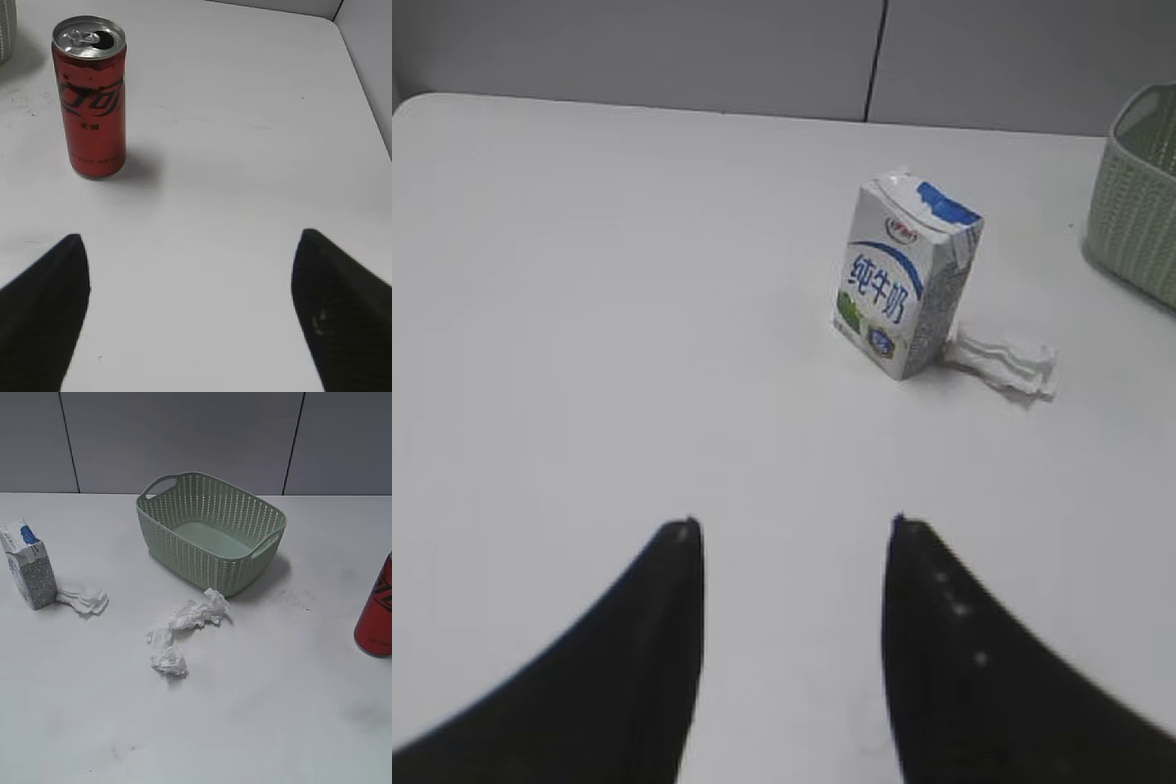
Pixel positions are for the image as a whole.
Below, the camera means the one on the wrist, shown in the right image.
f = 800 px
Input: How far apart are the jaw tips and the carton @ (903, 277) (cm)? Just the number.
Output: 34.2
